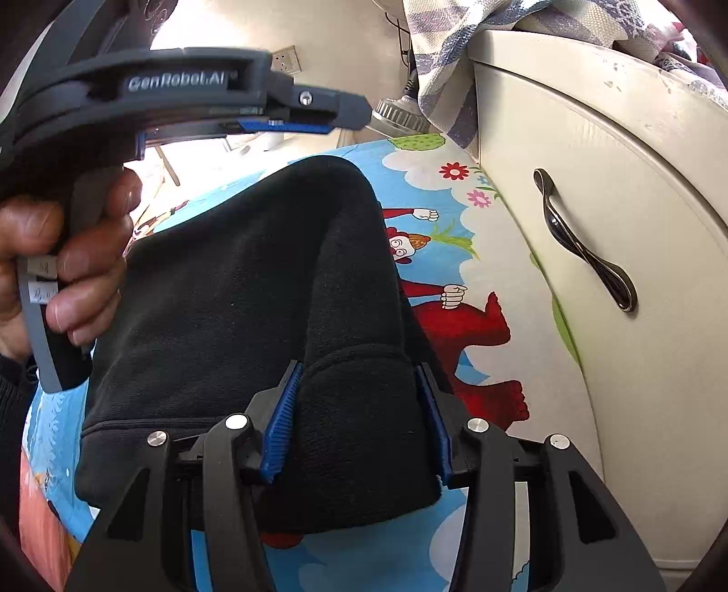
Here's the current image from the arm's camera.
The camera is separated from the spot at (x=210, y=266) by seventeen centimetres.
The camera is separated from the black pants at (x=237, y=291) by sixteen centimetres.
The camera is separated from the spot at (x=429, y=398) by nine centimetres.
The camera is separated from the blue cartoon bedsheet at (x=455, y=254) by twenty-two centimetres.
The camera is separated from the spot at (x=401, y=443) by eight centimetres.
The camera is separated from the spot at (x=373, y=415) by eight centimetres.
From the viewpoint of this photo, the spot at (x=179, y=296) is seventeen centimetres away.
